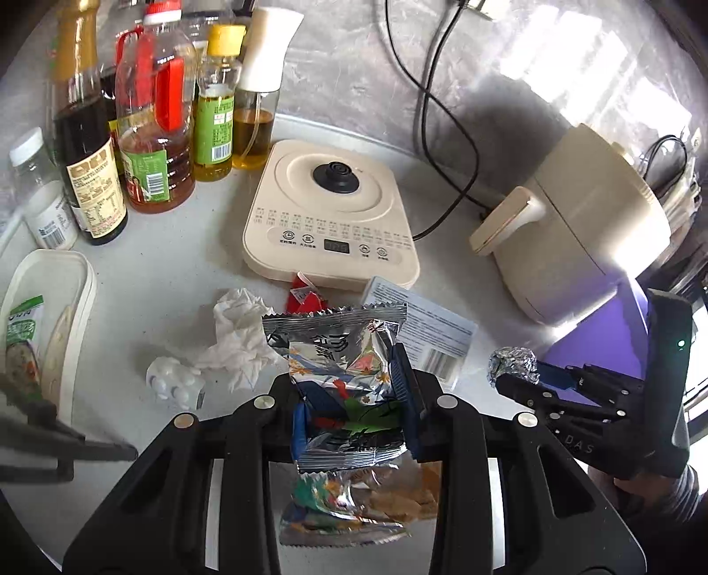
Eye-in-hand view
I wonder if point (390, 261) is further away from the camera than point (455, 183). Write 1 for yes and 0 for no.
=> 0
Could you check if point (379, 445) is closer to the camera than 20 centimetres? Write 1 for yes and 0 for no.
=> 1
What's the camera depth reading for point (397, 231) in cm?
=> About 28 centimetres
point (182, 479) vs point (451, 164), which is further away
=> Point (451, 164)
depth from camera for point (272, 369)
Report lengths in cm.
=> About 19 centimetres
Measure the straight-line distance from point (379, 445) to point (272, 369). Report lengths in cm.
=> About 12 centimetres
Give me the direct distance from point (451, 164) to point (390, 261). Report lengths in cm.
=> About 24 centimetres
